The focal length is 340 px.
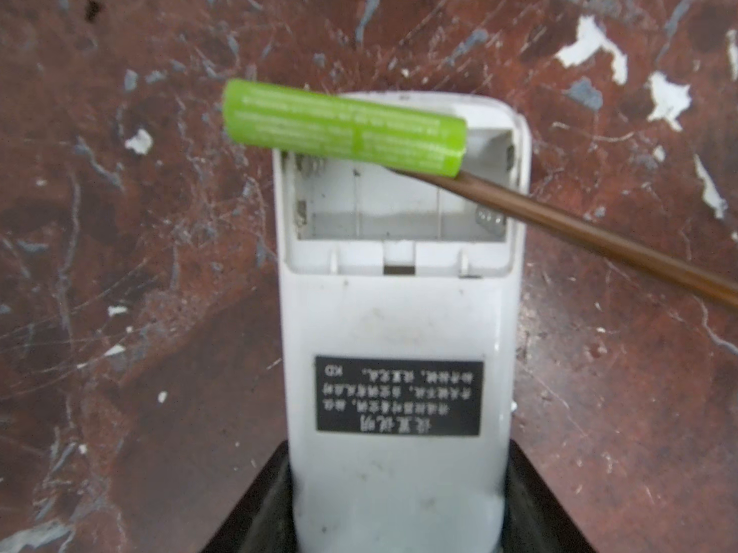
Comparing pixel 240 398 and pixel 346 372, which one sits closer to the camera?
pixel 346 372

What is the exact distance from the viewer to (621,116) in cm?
7.4

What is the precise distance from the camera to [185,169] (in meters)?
0.087

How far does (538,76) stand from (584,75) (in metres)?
0.011

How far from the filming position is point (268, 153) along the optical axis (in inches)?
3.33

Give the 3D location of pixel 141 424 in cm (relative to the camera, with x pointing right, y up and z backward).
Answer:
(-6.5, -4.0, -10.6)

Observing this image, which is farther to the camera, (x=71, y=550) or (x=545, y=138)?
(x=71, y=550)

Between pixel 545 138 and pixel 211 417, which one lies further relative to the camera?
pixel 211 417

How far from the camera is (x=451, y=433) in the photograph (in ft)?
0.246

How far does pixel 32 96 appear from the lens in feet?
0.284

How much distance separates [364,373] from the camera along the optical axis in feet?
0.245

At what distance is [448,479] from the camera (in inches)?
3.03

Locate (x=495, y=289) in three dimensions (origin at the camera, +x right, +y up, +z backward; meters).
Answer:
(0.027, -0.002, -0.069)

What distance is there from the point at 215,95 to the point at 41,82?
4.0cm

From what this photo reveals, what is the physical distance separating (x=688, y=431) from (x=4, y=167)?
0.642 ft

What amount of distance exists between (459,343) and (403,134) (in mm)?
41

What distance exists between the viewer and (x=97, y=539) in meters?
0.118

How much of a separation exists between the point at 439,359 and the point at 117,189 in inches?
3.45

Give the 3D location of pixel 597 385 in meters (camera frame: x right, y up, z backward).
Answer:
(0.066, -0.029, -0.091)

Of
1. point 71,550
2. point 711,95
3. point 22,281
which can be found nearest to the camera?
point 711,95

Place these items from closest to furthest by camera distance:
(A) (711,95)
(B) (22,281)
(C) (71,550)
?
1. (A) (711,95)
2. (B) (22,281)
3. (C) (71,550)

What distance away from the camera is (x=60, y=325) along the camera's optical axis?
0.330 ft

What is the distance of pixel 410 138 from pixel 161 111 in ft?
0.204
